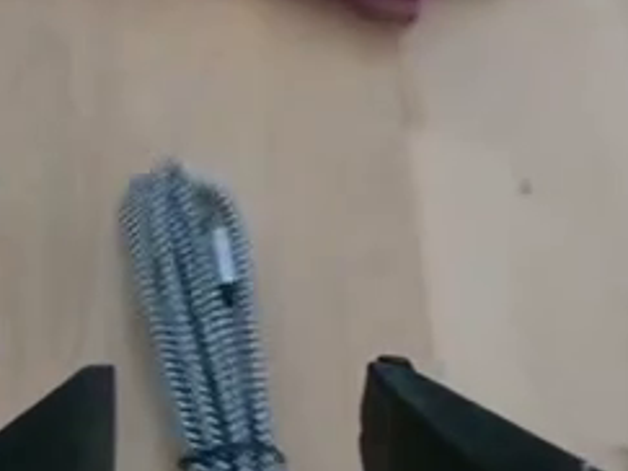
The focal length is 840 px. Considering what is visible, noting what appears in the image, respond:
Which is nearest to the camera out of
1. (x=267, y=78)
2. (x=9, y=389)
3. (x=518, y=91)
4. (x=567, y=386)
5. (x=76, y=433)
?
(x=76, y=433)

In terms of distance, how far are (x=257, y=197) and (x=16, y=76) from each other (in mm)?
79

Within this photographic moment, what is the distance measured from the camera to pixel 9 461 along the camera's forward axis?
70 millimetres

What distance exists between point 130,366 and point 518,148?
0.487 ft

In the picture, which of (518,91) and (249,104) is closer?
(249,104)

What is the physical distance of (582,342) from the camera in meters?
0.246

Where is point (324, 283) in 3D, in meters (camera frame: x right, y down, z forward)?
(0.002, 0.013, 0.228)

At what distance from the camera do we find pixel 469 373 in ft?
0.748

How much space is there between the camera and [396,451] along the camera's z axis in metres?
0.094

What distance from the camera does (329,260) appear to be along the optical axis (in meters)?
0.233

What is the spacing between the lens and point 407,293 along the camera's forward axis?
23.5 cm

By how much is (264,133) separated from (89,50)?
0.059 meters

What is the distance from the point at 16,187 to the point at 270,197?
0.232 ft

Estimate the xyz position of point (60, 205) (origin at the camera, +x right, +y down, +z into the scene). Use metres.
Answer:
(-0.068, -0.008, 0.214)

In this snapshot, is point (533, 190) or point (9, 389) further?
point (533, 190)

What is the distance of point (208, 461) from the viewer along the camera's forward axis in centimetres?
18.1

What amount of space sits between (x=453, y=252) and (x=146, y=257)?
0.091m

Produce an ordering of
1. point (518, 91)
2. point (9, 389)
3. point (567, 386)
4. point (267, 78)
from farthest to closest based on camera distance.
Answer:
point (518, 91) > point (267, 78) > point (567, 386) > point (9, 389)

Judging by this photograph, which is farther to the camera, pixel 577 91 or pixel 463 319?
pixel 577 91

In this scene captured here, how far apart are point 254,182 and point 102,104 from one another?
0.050 metres

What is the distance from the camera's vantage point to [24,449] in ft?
0.242

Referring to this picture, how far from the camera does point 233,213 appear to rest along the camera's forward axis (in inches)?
8.95

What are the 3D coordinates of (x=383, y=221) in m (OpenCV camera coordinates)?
(0.019, -0.004, 0.247)
